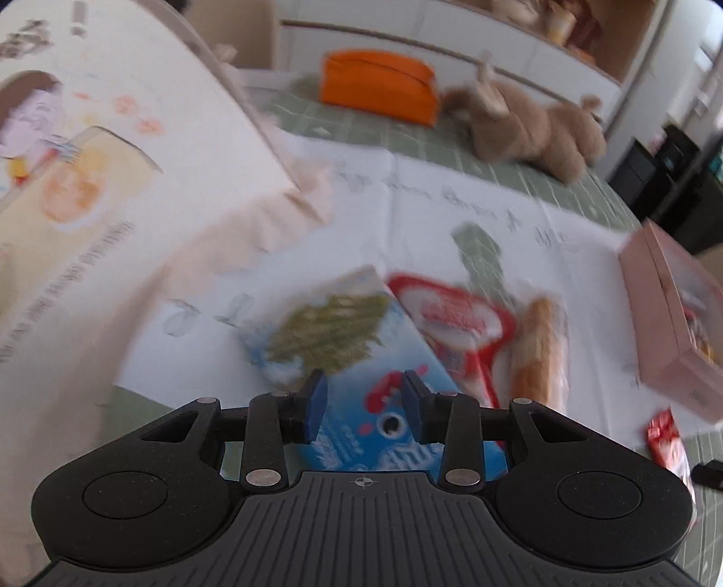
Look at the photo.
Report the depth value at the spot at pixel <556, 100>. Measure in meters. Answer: 0.975 meters
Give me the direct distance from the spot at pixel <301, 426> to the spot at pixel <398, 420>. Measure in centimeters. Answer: 7.9 centimeters
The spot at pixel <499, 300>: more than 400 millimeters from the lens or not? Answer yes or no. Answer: No
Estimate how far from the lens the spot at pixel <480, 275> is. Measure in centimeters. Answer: 26.4 centimeters
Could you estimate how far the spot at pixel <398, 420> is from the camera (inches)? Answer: 6.3 inches
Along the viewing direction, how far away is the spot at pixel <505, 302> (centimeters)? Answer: 25.3 centimeters
